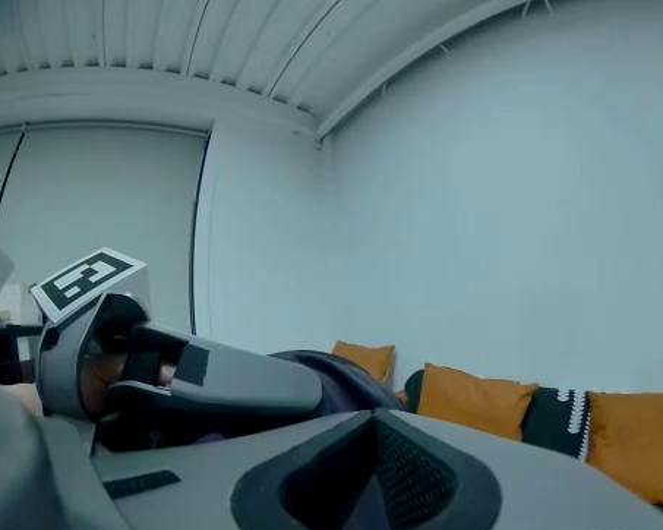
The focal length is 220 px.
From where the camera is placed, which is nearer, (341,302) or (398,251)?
(398,251)

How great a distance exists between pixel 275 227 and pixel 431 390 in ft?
5.469

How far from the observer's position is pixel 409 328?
4.106 ft

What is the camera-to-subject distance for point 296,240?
1.976 meters

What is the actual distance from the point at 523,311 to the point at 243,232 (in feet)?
6.239

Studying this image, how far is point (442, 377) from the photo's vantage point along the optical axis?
2.851 ft

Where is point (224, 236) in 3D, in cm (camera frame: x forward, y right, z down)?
(169.2, -82.1, -23.1)

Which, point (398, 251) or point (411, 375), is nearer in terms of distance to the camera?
point (411, 375)

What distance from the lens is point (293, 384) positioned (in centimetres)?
10.4

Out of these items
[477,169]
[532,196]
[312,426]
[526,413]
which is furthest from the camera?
[477,169]

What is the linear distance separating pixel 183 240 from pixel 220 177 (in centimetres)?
57.2

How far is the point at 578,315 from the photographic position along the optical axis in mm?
529

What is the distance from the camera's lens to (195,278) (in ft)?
5.028

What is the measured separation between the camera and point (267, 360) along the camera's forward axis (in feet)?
0.359

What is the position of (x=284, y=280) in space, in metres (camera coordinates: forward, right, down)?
(1.849, -0.389, 0.122)

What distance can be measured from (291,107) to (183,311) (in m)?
2.111

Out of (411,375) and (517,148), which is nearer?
(517,148)

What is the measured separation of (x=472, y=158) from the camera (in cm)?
102.2

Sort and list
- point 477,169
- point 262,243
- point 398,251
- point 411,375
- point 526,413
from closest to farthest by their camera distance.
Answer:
point 526,413 < point 477,169 < point 411,375 < point 398,251 < point 262,243

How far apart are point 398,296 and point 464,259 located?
485mm

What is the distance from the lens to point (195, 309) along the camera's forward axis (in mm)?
1488

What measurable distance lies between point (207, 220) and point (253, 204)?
396 mm

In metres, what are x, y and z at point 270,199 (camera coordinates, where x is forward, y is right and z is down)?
(1.929, -0.533, -0.563)
